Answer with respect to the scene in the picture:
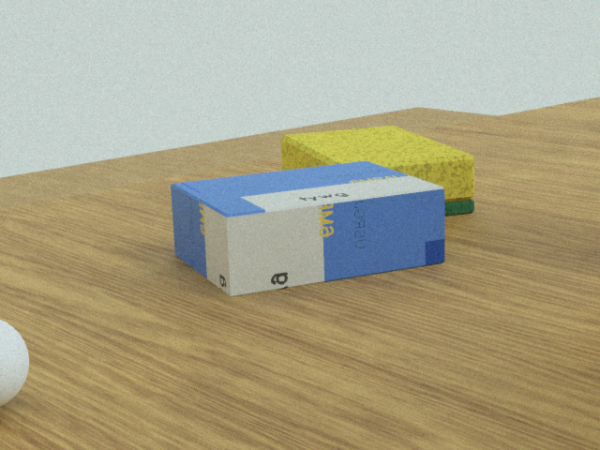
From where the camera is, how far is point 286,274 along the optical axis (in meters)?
0.403

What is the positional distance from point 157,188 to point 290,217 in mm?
197

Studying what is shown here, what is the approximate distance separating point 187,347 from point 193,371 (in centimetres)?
2.1

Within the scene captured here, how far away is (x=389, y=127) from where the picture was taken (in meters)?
0.578

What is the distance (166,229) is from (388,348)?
180 millimetres

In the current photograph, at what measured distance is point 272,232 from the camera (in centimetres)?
39.7

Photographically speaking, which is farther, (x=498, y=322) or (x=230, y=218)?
(x=230, y=218)

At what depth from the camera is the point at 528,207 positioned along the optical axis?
20.17 inches

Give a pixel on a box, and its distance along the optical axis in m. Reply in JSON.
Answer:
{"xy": [307, 226], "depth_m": 0.402}

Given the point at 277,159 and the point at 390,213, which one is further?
the point at 277,159

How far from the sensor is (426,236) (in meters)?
0.423

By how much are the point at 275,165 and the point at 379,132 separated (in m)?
0.087

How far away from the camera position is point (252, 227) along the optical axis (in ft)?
1.292

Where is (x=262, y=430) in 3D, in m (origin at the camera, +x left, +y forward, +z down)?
(0.009, 0.287, 0.051)

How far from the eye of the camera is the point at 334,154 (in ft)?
1.678

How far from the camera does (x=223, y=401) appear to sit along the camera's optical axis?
0.306 meters

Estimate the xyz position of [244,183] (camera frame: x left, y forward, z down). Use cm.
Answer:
(2.1, 44.0, -1.6)

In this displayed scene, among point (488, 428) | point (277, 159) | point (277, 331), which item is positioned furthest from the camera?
point (277, 159)
